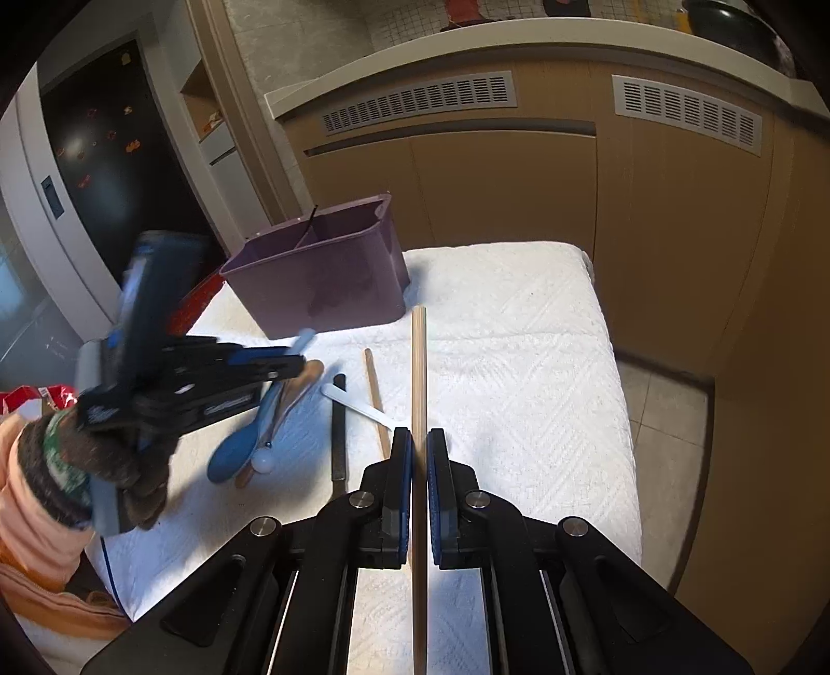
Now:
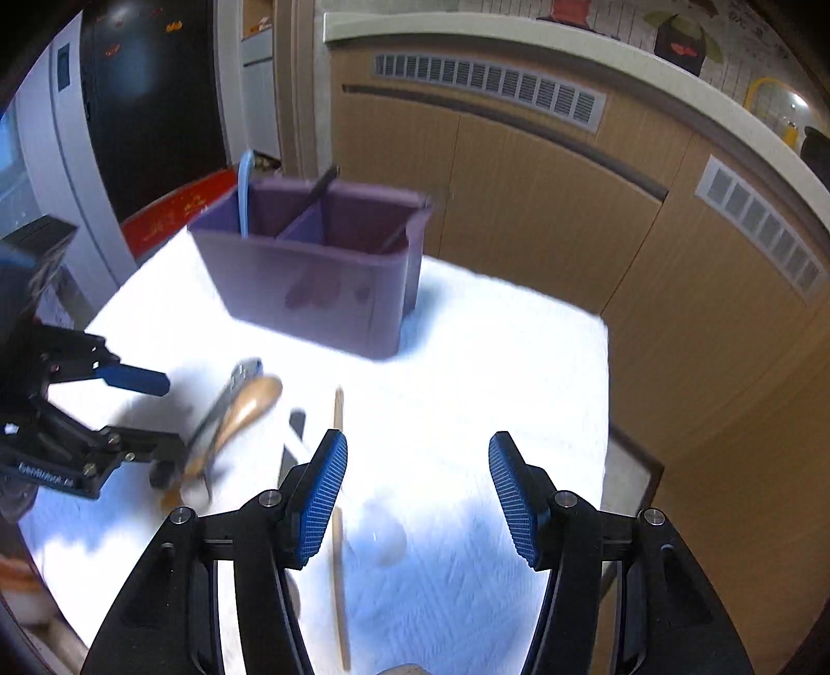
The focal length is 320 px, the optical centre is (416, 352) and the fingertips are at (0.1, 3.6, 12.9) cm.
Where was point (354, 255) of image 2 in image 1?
[345, 235]
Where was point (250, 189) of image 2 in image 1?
[258, 238]
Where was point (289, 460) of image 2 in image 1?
[338, 406]
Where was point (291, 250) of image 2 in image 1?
[302, 250]
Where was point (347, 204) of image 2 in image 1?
[331, 219]
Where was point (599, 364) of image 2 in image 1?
[577, 272]
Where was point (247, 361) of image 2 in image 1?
[290, 358]
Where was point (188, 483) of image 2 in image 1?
[257, 455]
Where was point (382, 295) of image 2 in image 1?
[379, 276]
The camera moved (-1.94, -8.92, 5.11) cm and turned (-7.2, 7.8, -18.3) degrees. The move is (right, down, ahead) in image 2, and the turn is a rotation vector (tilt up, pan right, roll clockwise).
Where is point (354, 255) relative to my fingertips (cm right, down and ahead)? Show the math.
In image 1: (345, 235)
Lens distortion: small
Corrected for the turn = (345, 235) rotated by (7.2, -7.8, 18.3) degrees = (344, 157)
Parallax in y = 157 - 255 = -98 px
Pixels from centre = 157 - 352 = -195 px
Depth = (focal length * move down - pixels from centre * move ahead) / parallax = (320 * (-8.92) - (-195) * 5.11) / (-98) = (-2854.4 - (-996.45)) / (-98) = -1857.95 / (-98) = 19.0 cm
Right of the camera: about -3.9 cm
Down from the camera: about -6.0 cm
Offset = (right, down, depth) - fingertips = (-3.9, -6.0, 19.0) - (0.1, 3.6, 12.9) = (-4.0, -9.6, 6.1) cm
If I closed now, would that point be between the fingertips? no
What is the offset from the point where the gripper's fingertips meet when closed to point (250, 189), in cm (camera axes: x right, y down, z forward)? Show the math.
In image 1: (258, 238)
Lens distortion: large, but it has little effect on this depth
Corrected for the turn = (258, 238) rotated by (7.2, -7.8, 18.3) degrees = (246, 121)
Parallax in y = 121 - 189 = -68 px
Pixels from centre = 121 - 352 = -231 px
Depth = (focal length * move down - pixels from centre * move ahead) / parallax = (320 * (-8.92) - (-231) * 5.11) / (-68) = (-2854.4 - (-1180.41)) / (-68) = -1673.99 / (-68) = 24.6 cm
Right of the camera: about -15.8 cm
Down from the camera: about -15.5 cm
Offset = (right, down, depth) - fingertips = (-15.8, -15.5, 24.6) - (0.1, 3.6, 12.9) = (-15.9, -19.1, 11.7) cm
If I closed now, would that point be between the fingertips? no
